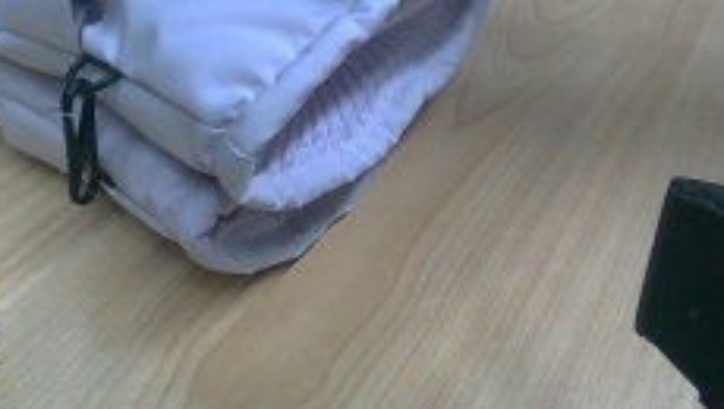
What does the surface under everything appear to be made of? Wood or wood-look laminate
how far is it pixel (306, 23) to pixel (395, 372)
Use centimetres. about 7 centimetres
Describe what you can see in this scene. A pale lavender, padded fabric item that looks like a pair of gloves lies on a light wood-grain surface, with a black clip attached at its edge. A dark, angular object pokes into view at the right side.
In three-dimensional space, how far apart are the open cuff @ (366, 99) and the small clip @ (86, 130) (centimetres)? about 7 centimetres
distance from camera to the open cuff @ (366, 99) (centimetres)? about 17 centimetres
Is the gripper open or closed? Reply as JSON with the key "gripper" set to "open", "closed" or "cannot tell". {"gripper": "cannot tell"}
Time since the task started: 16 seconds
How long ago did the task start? 16 seconds
